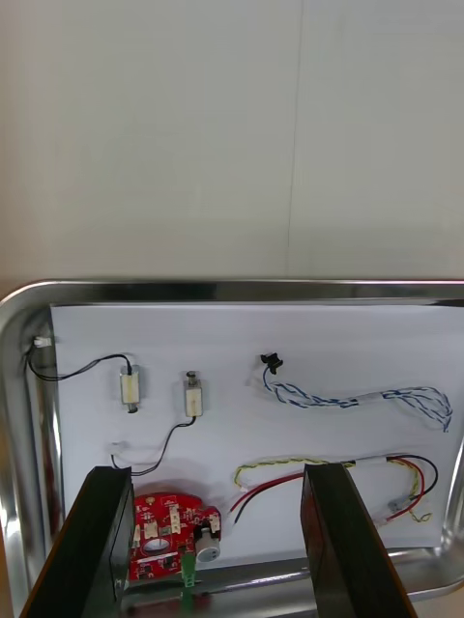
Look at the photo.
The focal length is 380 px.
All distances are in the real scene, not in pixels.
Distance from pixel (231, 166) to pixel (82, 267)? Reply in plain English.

The segment joining pixel (82, 267) and pixel (231, 166) has a length of 10.1 centimetres.

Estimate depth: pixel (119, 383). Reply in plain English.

In camera coordinates, pixel (119, 383) has a depth of 23.3 centimetres.

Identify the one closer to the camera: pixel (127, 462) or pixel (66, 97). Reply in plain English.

Comparing pixel (127, 462) with pixel (66, 97), the nearer to the camera is pixel (66, 97).

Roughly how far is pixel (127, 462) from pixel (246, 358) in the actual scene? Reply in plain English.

The straight-line distance between pixel (127, 462) and pixel (246, 358) is 10.3 centimetres.

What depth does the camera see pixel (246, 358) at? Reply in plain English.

Pixel (246, 358) appears at a camera distance of 24.4 centimetres.

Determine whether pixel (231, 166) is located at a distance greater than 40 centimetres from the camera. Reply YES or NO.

NO.

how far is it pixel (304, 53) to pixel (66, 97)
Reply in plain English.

The vector from pixel (304, 53) to pixel (66, 97) has a length of 12.9 centimetres.

